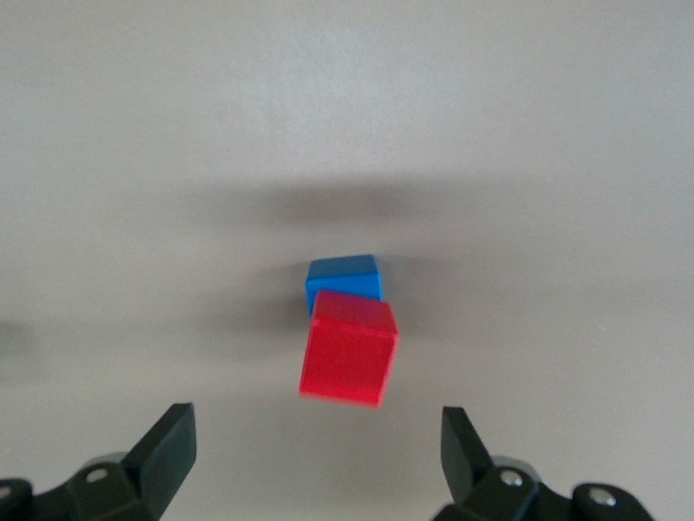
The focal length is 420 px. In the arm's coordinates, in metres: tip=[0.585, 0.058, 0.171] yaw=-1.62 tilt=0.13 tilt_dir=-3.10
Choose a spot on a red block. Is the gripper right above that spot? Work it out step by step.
Red block: at (352, 335)
Going straight down, the gripper lands at: (327, 333)
Error right in the picture: about 0.014 m
Error up in the picture: about -0.001 m
Picture right, in the arm's axes = (cos(yaw), sin(yaw)) = (cos(-1.62), sin(-1.62)) = (-0.049, -0.999)
Picture up, in the arm's axes = (-sin(yaw), cos(yaw)) = (0.999, -0.049)
Move = error right * picture right + error up * picture up = 0.014 * (-0.049, -0.999) + (-0.001) * (0.999, -0.049) = (-0.002, -0.014) m
Goal = tip + move = (0.585, 0.058) + (-0.002, -0.014) = (0.583, 0.044) m
Distance to move = sqrt((-0.002)^2 + (-0.014)^2) = 0.014 m
Lined up (within 0.02 m)? 0.014 < 0.02, so yes
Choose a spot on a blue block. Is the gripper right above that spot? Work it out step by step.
Blue block: at (355, 276)
Going straight down, the gripper lands at: (327, 333)
Error right in the picture: about 0.018 m
Error up in the picture: about 0.019 m
Picture right, in the arm's axes = (cos(yaw), sin(yaw)) = (cos(-1.62), sin(-1.62)) = (-0.049, -0.999)
Picture up, in the arm's axes = (-sin(yaw), cos(yaw)) = (0.999, -0.049)
Move = error right * picture right + error up * picture up = 0.018 * (-0.049, -0.999) + 0.019 * (0.999, -0.049) = (0.018, -0.019) m
Goal = tip + move = (0.585, 0.058) + (0.018, -0.019) = (0.603, 0.039) m
Distance to move = sqrt(0.018^2 + (-0.019)^2) = 0.026 m
Lined up (within 0.02 m)? 0.026 >= 0.02, so no
